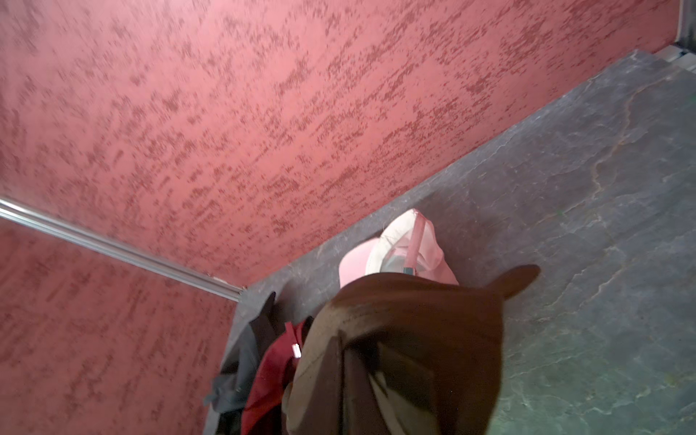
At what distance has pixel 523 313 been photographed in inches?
12.13

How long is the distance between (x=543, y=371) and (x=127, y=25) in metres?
0.660

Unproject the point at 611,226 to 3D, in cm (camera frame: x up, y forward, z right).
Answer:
(-1.5, 28.9, 31.8)

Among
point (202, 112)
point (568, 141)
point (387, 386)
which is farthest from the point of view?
point (202, 112)

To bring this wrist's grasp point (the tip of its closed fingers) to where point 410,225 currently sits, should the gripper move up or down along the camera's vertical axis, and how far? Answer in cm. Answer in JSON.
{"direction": "up", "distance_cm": 2.9}

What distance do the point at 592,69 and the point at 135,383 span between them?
1168mm

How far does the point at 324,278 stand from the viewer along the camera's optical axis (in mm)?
611

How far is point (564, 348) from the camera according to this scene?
269 millimetres

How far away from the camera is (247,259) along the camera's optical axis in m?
0.788

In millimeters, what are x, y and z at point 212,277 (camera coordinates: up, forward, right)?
(-217, 881, -473)

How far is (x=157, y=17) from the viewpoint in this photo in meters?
0.326

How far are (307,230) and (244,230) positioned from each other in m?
0.174

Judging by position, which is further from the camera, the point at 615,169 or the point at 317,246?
the point at 317,246

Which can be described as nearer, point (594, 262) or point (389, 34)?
point (594, 262)

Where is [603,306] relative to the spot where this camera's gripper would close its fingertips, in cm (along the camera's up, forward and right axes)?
(-4.4, 16.9, 28.1)

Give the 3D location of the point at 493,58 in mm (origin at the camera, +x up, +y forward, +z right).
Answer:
(214, 362, 223)

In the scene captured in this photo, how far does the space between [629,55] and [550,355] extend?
42.0cm

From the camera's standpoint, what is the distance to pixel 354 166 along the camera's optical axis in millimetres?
508

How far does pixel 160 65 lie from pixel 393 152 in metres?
0.404

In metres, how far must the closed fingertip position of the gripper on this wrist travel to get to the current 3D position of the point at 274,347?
0.455

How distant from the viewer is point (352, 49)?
0.353 m

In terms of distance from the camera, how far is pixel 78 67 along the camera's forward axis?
372mm

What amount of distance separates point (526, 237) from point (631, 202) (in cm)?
10.8

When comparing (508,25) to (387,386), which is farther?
(508,25)

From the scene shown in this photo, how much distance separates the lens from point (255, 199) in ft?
1.917

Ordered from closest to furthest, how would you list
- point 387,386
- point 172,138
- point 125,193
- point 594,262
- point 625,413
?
point 387,386, point 625,413, point 594,262, point 172,138, point 125,193

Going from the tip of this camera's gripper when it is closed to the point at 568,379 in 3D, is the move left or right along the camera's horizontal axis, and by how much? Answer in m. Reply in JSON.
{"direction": "right", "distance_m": 0.236}
